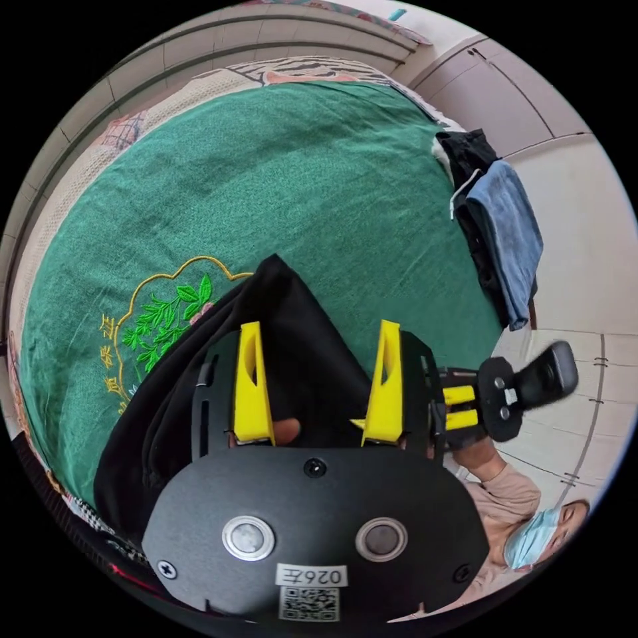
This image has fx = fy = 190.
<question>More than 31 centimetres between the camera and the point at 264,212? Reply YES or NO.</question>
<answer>NO</answer>
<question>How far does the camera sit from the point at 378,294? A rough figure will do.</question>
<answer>30 centimetres</answer>
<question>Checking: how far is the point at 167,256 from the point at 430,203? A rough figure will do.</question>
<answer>53 centimetres</answer>
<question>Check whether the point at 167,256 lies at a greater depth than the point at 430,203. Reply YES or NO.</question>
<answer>NO</answer>
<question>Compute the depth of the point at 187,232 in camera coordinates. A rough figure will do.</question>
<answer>21 centimetres</answer>
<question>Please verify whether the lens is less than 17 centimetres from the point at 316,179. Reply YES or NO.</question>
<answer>NO</answer>
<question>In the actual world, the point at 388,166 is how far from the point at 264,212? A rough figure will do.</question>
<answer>29 centimetres</answer>
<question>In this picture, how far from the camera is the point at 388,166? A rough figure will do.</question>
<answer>30 centimetres</answer>
